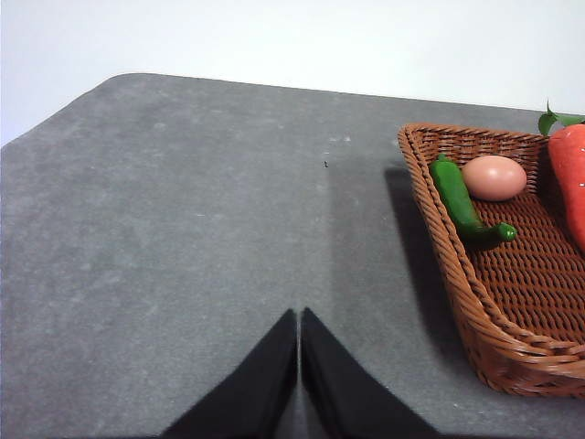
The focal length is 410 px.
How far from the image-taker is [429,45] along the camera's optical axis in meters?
0.67

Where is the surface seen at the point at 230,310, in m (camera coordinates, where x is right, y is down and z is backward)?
(-0.046, 0.061, -0.281)

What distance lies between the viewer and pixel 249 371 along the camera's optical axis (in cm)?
8.6

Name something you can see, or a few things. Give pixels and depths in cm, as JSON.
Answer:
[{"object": "green pepper", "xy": [462, 202], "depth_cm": 35.1}, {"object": "egg", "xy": [494, 178], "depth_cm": 39.2}, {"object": "brown wicker basket", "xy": [494, 320], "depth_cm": 20.5}]

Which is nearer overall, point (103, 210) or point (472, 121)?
point (103, 210)

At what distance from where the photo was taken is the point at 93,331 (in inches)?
10.14

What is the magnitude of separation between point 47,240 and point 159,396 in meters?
0.18

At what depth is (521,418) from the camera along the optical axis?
0.23 meters

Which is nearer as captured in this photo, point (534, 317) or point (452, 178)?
point (534, 317)

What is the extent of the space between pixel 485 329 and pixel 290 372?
136 mm

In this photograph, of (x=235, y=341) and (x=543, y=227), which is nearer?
(x=235, y=341)

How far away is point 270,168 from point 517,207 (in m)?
0.26

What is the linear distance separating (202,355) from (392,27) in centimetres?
60.1

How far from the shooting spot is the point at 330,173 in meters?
0.46

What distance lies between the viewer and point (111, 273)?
30.1cm

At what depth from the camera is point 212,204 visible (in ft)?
1.27

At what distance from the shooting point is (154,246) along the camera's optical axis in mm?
331

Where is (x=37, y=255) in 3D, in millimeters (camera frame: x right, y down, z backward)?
(-195, 26, -310)
